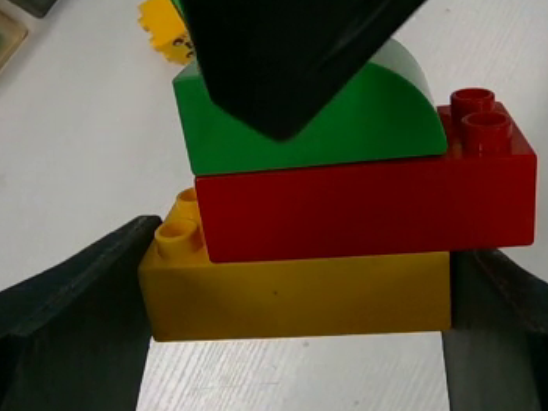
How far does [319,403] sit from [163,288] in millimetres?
219

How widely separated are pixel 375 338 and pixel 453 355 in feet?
0.663

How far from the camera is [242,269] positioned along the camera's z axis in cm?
12.3

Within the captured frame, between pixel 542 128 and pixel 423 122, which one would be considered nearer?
pixel 423 122

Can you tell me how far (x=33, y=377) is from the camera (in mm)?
86

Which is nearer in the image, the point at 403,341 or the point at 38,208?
the point at 403,341

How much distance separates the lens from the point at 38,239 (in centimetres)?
38.3

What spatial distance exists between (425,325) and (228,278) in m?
0.041

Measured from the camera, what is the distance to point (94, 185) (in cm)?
37.9

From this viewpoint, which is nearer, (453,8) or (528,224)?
(528,224)

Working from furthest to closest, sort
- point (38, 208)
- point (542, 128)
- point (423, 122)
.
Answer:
point (38, 208), point (542, 128), point (423, 122)

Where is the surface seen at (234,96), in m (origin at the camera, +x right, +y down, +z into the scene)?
(-0.005, -0.013, 0.073)

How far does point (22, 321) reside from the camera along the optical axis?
8.9 cm

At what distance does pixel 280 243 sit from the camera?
0.118 meters

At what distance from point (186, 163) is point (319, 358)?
0.443 feet

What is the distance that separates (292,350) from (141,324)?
0.683 ft

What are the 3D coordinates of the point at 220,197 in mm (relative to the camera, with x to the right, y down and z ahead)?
(-10, -2, 116)

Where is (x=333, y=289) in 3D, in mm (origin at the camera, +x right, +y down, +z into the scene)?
(12, 17, 122)

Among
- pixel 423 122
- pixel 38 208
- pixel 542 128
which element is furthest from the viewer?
pixel 38 208

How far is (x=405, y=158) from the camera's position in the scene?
108mm

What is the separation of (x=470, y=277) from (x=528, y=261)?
21.8 centimetres

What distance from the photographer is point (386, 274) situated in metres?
0.118

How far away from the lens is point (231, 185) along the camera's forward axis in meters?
0.114
